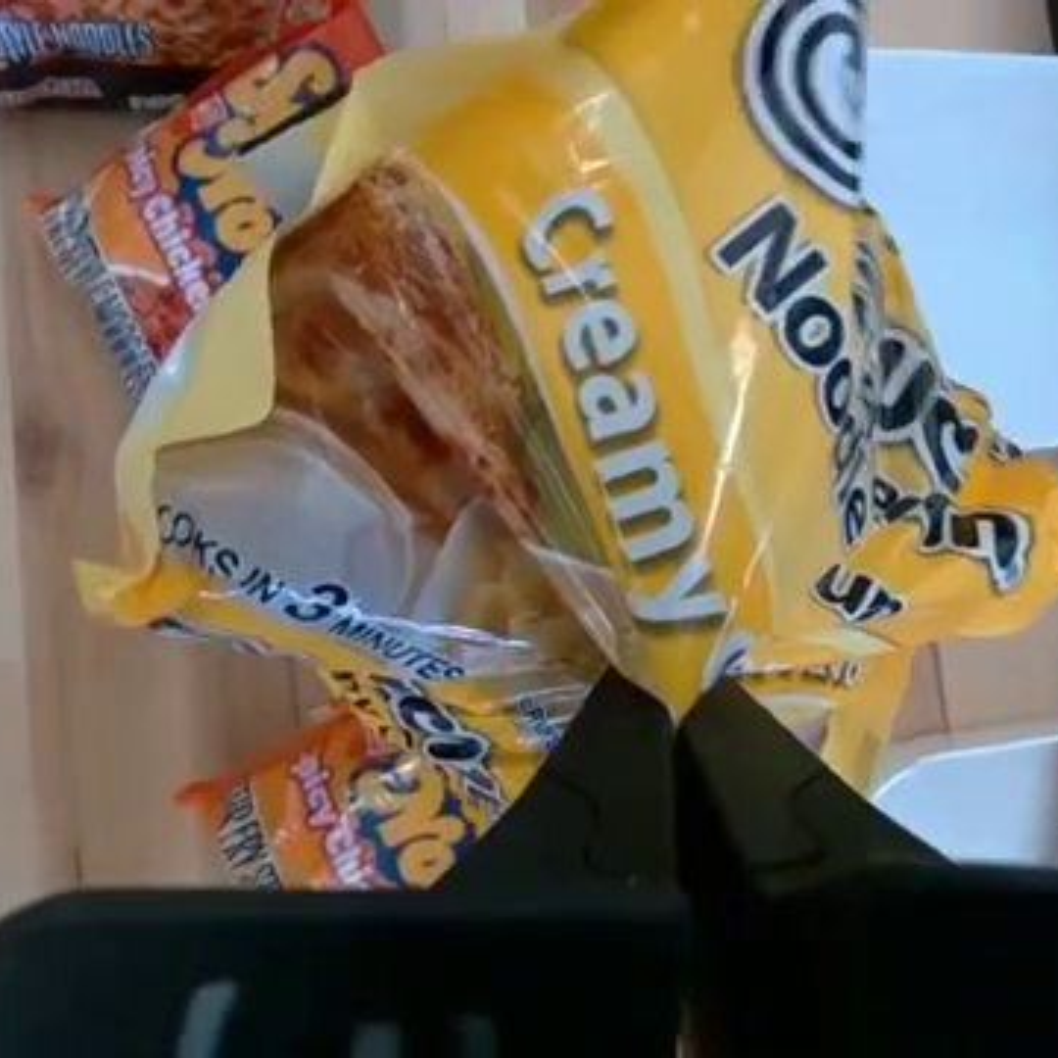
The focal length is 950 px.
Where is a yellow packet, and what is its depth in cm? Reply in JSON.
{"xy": [568, 351], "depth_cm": 9.1}
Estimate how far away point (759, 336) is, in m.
0.094
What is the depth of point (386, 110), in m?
0.092
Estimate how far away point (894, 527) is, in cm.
11.5
